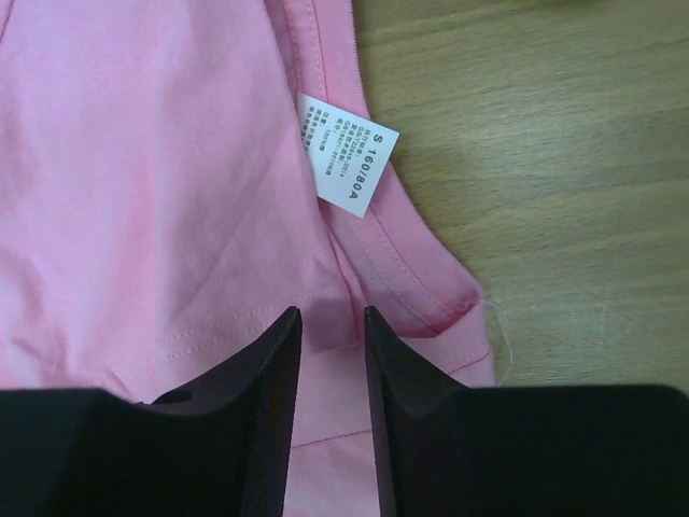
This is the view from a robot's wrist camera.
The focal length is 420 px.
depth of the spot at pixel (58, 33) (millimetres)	159
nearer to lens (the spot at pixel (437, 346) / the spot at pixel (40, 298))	spot at pixel (437, 346)
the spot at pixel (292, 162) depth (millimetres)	150
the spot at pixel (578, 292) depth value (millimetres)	147
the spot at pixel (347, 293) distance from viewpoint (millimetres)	157
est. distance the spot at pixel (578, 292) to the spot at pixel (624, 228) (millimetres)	26
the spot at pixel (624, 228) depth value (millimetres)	141
